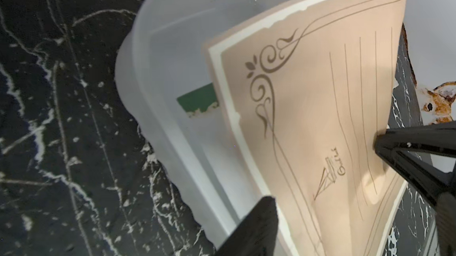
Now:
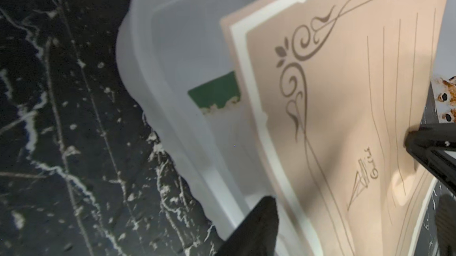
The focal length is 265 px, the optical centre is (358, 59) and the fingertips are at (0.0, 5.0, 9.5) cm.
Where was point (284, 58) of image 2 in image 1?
[253, 71]
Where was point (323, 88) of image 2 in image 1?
[289, 95]
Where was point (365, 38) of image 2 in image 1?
[328, 53]
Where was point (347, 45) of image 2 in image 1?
[310, 60]
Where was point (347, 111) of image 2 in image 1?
[313, 115]
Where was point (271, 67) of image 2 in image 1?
[242, 78]
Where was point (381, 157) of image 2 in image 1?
[349, 157]
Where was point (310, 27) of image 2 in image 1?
[275, 46]
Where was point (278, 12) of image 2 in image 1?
[247, 36]
